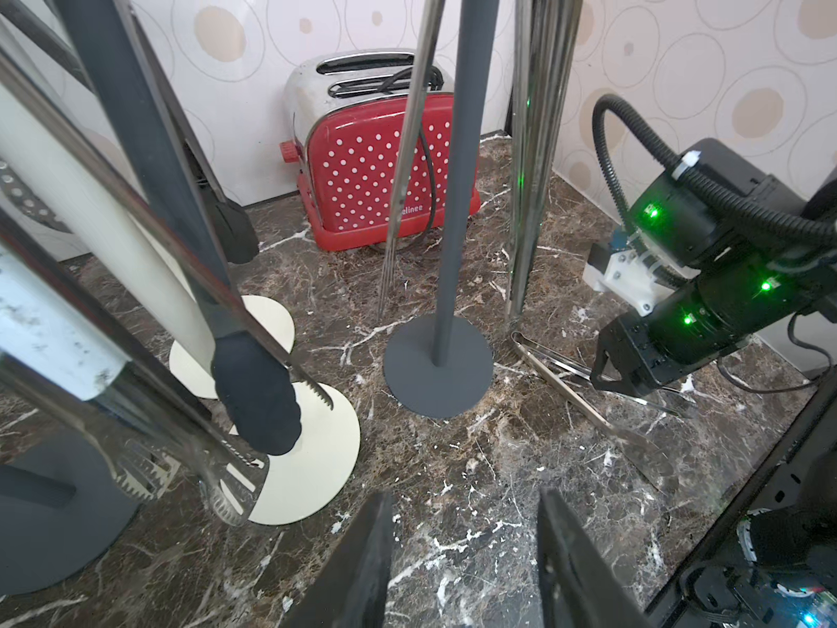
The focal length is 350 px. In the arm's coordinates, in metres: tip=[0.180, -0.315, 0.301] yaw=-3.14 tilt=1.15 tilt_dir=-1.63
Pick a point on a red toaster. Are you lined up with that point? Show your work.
Red toaster: pixel (346, 121)
Going straight down, the gripper lands at: (425, 583)
Gap right in the picture: about -0.124 m
Gap up in the picture: about 0.406 m
Picture right, in the arm's axes = (cos(yaw), sin(yaw)) = (cos(-3.14), sin(-3.14)) = (-1.000, -0.002)
Picture up, in the arm's axes = (-sin(yaw), cos(yaw)) = (0.002, -1.000)
Move = gap right * picture right + gap up * picture up = -0.124 * (-1.000, -0.002) + 0.406 * (0.002, -1.000) = (0.125, -0.406) m
Goal = tip + move = (0.180, -0.315) + (0.125, -0.406) = (0.305, -0.721) m
Distance to move = sqrt(0.125^2 + (-0.406)^2) = 0.425 m
Lined up (within 0.02 m)? 0.425 >= 0.02, so no
